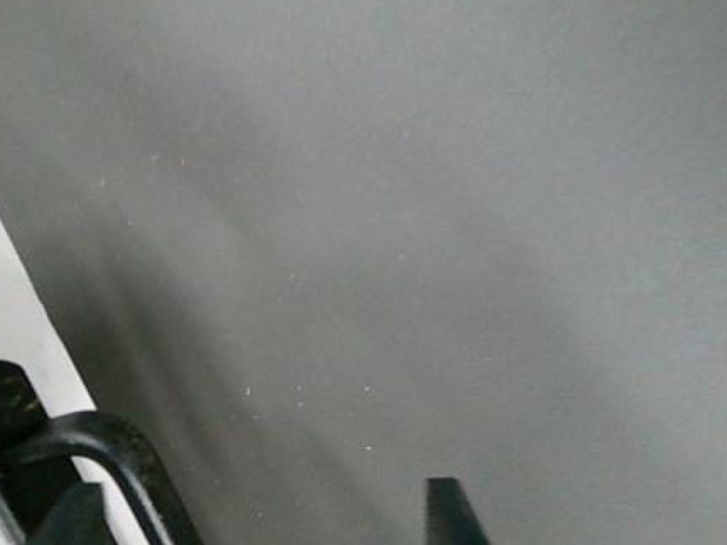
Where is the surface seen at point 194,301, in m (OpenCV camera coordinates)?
(-0.080, 0.014, 0.304)

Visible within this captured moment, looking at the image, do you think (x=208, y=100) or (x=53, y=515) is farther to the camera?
(x=208, y=100)

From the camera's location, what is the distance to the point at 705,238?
27.4cm

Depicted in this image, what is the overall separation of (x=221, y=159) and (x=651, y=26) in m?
0.178

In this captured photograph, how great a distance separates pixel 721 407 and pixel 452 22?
19.8 cm

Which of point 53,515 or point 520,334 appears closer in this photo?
point 53,515

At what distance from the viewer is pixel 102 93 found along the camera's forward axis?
0.927ft

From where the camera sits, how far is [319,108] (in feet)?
0.903

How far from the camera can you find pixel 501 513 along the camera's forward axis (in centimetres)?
31.6

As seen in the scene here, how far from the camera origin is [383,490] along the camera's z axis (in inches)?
12.57

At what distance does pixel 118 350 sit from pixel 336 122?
6.06 inches

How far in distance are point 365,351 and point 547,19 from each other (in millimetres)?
157

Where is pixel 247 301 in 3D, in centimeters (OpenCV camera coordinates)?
(-5.4, 1.3, 30.1)

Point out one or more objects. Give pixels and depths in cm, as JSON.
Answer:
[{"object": "black bar handle", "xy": [145, 522], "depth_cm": 15.2}]

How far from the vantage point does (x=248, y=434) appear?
0.319 meters

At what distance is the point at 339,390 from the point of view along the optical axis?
1.011 ft

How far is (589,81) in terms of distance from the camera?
26.3cm

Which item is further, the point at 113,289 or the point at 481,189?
the point at 113,289
